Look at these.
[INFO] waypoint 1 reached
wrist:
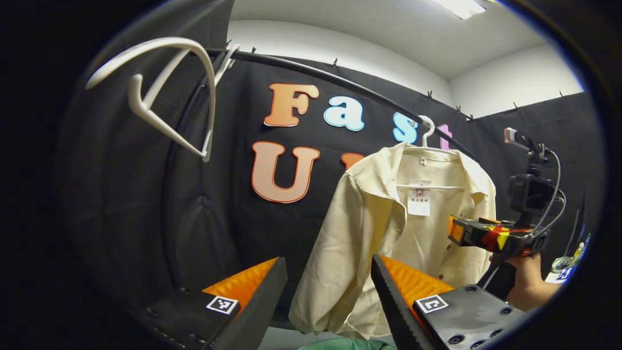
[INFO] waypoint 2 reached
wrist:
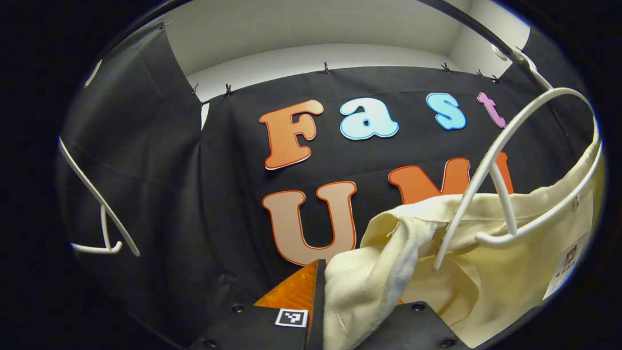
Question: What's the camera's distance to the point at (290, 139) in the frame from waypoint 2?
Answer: Roughly 698 mm

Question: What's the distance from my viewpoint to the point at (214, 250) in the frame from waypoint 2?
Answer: Roughly 567 mm

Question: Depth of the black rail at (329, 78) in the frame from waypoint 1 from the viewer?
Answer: Roughly 298 mm

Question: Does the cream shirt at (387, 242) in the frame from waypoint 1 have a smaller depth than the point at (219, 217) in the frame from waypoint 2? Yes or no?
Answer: Yes

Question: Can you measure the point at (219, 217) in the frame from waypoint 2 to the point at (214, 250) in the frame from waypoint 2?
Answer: Roughly 152 mm

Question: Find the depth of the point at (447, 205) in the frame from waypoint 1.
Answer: Roughly 334 mm

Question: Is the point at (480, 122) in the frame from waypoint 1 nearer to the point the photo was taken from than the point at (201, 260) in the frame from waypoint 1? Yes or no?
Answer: No

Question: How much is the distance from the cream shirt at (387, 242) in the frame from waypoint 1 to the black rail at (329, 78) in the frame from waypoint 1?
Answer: Roughly 365 mm

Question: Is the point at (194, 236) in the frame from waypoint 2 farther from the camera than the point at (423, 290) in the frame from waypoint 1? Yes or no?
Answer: Yes

